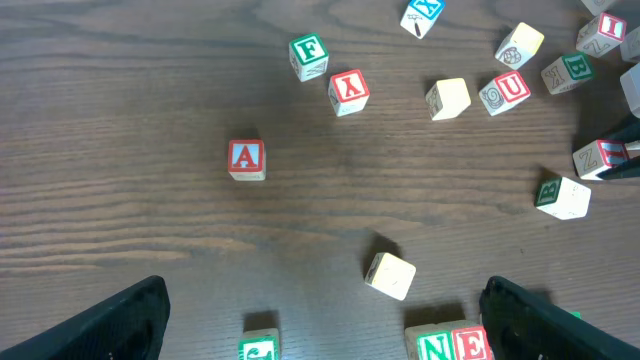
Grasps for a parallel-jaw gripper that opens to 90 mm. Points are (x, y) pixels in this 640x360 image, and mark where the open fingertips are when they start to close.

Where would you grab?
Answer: [[493, 66], [519, 126]]

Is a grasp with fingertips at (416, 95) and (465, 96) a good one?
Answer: Yes

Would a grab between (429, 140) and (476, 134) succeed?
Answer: No

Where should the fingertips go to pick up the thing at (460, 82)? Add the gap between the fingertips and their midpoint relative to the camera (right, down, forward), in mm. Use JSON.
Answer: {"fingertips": [[427, 81], [449, 130]], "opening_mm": 59, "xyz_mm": [121, -78, 338]}

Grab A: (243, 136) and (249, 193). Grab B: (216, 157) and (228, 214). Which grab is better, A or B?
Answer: A

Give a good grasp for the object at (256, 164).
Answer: [[221, 163], [277, 164]]

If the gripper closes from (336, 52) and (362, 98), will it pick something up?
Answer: No

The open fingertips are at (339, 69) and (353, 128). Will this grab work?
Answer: Yes

